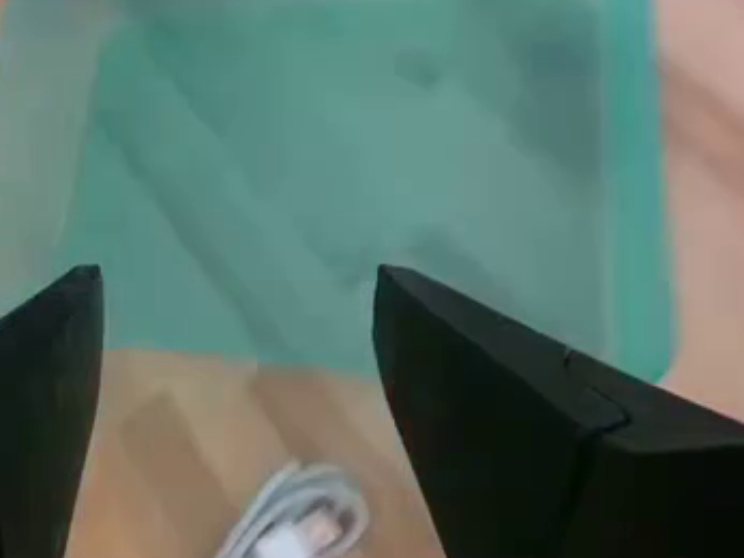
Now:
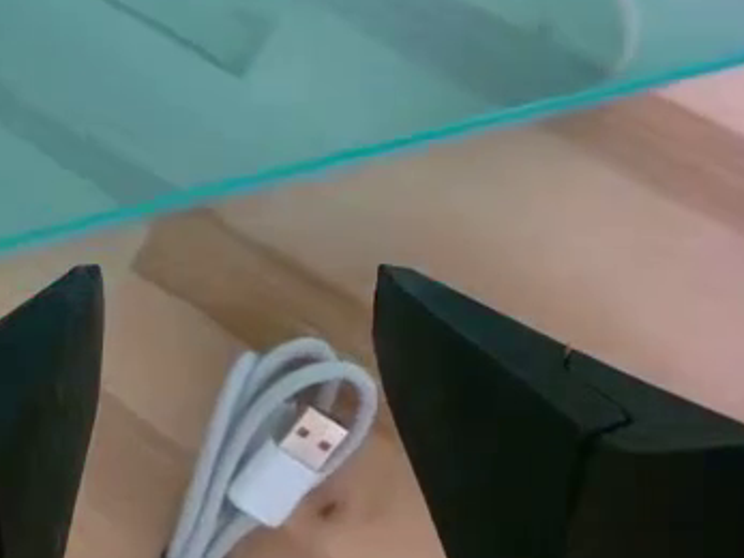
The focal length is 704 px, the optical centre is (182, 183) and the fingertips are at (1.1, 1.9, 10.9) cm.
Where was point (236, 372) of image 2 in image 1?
[282, 473]
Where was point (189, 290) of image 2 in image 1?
[275, 415]
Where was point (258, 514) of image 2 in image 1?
out of view
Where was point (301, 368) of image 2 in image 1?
[322, 482]
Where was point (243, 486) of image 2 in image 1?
[267, 539]
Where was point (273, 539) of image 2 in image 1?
out of view
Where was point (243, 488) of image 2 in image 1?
[267, 541]
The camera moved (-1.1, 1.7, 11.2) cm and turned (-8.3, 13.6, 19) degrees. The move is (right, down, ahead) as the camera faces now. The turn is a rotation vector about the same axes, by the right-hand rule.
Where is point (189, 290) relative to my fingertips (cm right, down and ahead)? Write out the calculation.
Match in image 1: (275, 415)
Lens distortion: small
Corrected for the turn = (275, 415) rotated by (8.3, -13.6, -19) degrees = (160, 292)
Disparity in x = 160 - 189 = -29 px
Pixels from centre = 160 - 182 = -22 px
Depth = (focal length · move right - pixels from centre · move ahead) / disparity = (704 · (-1.1) - (-22) · 11.2) / (-29) = (-774.4 - (-246.4)) / (-29) = -528 / (-29) = 18.2 cm
Right of the camera = (x - centre x) · depth / focal length = (189 - 182) · 18.2 / 704 = 0.2 cm
Down from the camera = (y - centre y) · depth / focal length = (290 - 183) · 18.2 / 704 = 2.8 cm
Offset = (right, down, depth) - fingertips = (0.2, 2.8, 18.2) - (1.1, 1.9, 10.9) = (-0.9, 0.9, 7.3) cm
If I closed now, would that point be between the fingertips? no
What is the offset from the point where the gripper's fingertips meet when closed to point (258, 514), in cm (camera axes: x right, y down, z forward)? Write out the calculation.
Match in image 1: out of view, so can't triangulate
Estimated depth ≈ 16.3 cm
Right of the camera = (x - centre x) · depth / focal length = (258 - 182) · 16.3 / 704 = 1.8 cm
Down from the camera = (y - centre y) · depth / focal length = (514 - 183) · 16.3 / 704 = 7.7 cm
Offset = (right, down, depth) - fingertips = (1.8, 7.7, 16.3) - (1.1, 1.9, 10.9) = (0.7, 5.8, 5.4) cm
If I closed now, would that point be between the fingertips? no
